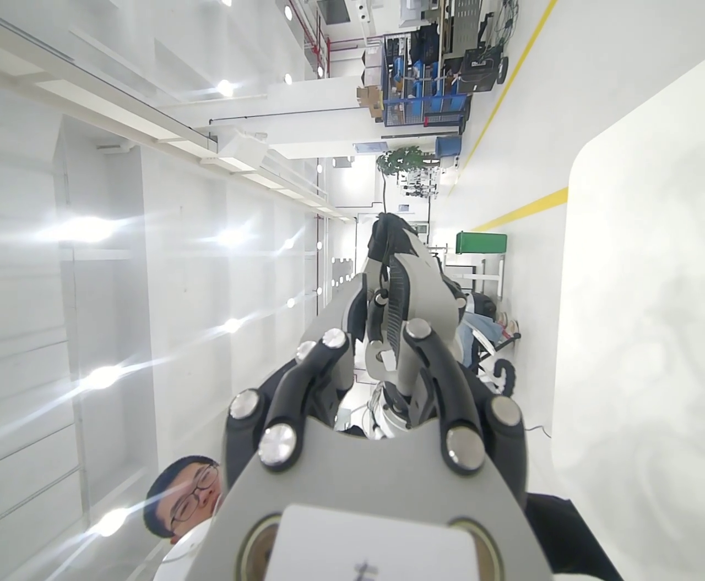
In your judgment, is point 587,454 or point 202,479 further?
point 202,479

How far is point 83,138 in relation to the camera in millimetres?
3436

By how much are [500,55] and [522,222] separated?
2.208m

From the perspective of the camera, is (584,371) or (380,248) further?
(584,371)

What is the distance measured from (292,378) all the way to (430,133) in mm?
5880

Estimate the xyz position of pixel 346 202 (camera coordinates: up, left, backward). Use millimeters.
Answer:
(2187, 854, -7777)

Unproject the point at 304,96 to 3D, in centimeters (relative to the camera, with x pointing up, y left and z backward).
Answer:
(364.8, 143.9, -507.3)

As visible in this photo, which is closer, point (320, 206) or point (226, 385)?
point (226, 385)

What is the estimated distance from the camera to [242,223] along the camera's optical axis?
5486mm

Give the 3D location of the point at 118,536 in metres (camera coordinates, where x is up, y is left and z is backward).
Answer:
(-3.989, 3.844, -3.610)

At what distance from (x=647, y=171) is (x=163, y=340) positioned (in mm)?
5472

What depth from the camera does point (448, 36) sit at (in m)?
3.203

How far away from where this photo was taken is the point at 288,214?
6.805 m

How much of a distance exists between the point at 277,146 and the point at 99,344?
4537mm

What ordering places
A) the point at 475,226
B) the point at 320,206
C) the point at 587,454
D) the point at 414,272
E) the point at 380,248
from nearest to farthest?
the point at 414,272
the point at 380,248
the point at 587,454
the point at 475,226
the point at 320,206

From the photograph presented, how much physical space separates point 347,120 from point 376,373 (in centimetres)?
584.9

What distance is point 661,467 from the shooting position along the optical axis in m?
0.253

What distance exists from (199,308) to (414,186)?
5731 millimetres

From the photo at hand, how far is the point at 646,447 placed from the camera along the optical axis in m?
0.271

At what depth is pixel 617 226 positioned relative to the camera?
338 millimetres

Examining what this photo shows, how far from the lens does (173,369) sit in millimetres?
4151

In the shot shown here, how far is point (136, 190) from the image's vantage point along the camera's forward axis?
3.827 metres

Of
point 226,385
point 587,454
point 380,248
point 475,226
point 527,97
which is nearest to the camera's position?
point 380,248
